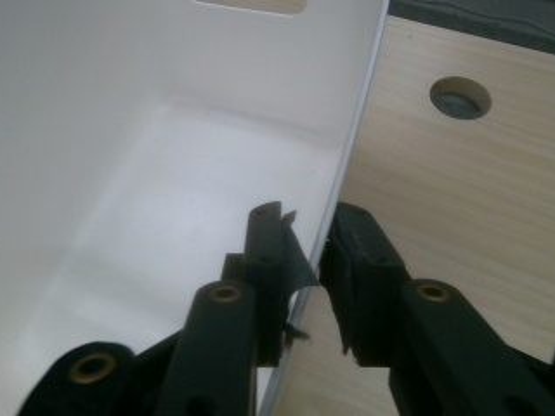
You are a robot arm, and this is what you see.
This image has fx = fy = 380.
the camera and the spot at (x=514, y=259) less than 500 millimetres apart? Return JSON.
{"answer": true}
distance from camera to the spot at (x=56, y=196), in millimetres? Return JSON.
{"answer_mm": 245}
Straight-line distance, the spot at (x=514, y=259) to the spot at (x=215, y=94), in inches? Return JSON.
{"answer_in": 9.6}
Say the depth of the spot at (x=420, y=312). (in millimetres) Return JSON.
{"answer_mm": 64}
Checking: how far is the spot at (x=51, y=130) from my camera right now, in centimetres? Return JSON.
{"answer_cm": 23.1}
